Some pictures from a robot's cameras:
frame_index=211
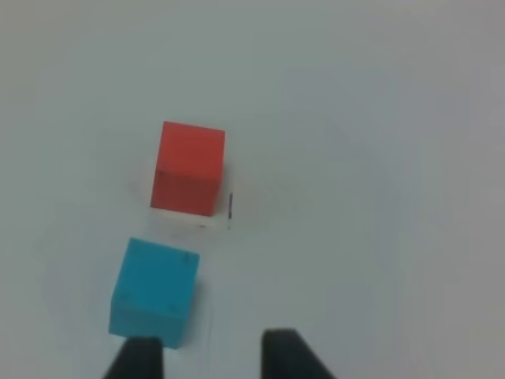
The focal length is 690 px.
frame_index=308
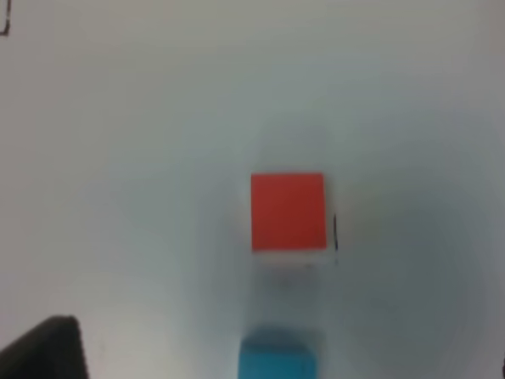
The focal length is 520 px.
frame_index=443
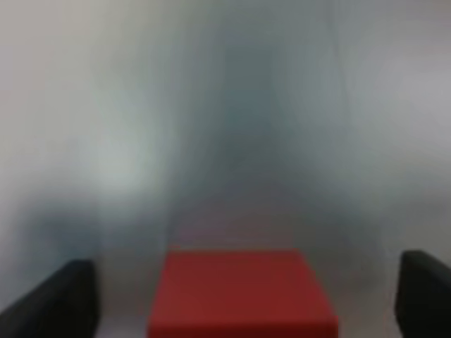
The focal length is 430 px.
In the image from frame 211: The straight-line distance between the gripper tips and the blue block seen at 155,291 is 9.5 inches.
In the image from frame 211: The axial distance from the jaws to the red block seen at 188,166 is 11.1 inches.
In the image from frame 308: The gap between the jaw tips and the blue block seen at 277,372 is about 6.0 inches.
